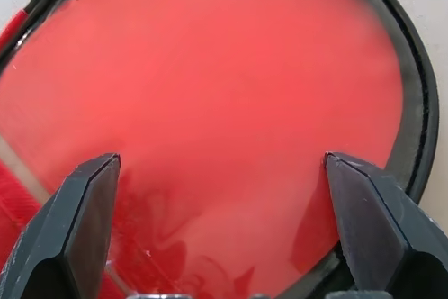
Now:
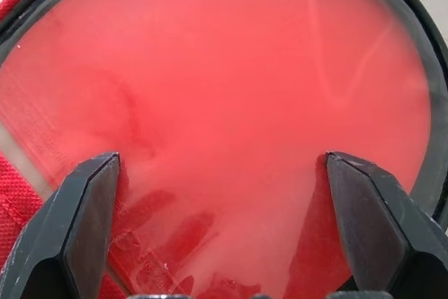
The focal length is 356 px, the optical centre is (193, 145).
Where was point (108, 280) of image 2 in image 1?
hidden
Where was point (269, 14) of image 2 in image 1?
[240, 12]
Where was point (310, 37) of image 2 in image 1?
[281, 29]
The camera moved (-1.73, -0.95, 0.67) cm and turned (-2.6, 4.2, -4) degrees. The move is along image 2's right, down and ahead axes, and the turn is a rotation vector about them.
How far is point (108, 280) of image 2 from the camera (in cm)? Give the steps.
In image 1: hidden, so can't triangulate
Estimated depth ≈ 11.5 cm
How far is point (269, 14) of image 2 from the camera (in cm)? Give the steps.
In image 1: (240, 12)
Lens distortion: small
Without the rotation = (240, 12) rotated by (2.6, -4.2, 4) degrees = (224, -3)
Parallax in x = 224 − 269 = -45 px
Pixels from centre = 224 − 193 = 31 px
Depth = (focal length × move right − pixels from centre × move ahead) / parallax = (356 × (-1.73) − 31 × 0.67) / (-45) = (-615.88 − 20.77) / (-45) = -636.65 / (-45) = 14.1 cm
